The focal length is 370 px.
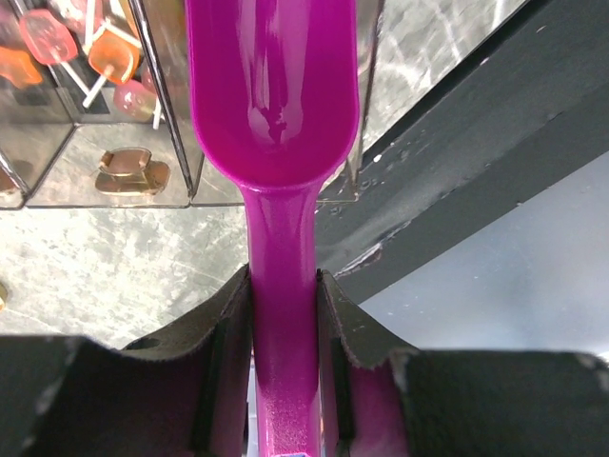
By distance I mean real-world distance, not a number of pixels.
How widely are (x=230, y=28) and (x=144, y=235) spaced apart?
231 mm

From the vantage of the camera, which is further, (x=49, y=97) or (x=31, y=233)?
(x=31, y=233)

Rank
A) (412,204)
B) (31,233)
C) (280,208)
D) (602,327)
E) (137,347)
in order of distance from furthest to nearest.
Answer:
(602,327) → (31,233) → (412,204) → (280,208) → (137,347)

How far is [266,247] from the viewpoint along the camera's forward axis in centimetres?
12.1

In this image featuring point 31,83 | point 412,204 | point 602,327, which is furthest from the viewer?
point 602,327

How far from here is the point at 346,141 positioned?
0.112 metres

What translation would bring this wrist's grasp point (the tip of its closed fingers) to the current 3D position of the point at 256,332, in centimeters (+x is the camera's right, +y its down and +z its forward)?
(-1.0, 1.7, -2.1)

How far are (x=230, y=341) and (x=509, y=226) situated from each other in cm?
27.3

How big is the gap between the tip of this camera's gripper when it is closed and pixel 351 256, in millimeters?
174

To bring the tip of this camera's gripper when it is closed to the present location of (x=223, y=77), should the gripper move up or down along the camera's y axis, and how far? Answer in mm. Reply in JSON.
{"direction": "up", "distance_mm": 62}

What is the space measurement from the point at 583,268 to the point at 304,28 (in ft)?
1.183

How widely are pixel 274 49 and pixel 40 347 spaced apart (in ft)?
0.313

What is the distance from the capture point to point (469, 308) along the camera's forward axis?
0.392m

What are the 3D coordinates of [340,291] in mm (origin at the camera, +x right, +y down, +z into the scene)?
(11, 19, 115)

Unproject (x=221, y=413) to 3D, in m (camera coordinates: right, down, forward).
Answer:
(-0.017, 0.038, 0.077)

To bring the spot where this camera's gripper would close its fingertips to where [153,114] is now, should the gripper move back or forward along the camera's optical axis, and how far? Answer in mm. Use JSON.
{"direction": "forward", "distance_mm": 62}

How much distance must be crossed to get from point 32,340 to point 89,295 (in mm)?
386

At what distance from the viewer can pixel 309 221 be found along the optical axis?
0.123 m

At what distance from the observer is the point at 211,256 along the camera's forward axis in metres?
0.323

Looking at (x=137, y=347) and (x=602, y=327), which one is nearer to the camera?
(x=137, y=347)

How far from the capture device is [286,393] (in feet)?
0.416

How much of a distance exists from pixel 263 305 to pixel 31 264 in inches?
11.94

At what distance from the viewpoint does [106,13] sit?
0.165 m

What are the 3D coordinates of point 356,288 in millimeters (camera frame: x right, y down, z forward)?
(51, 55, 355)

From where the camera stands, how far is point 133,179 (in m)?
0.195

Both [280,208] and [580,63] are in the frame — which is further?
[580,63]

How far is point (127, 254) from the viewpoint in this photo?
0.318 m
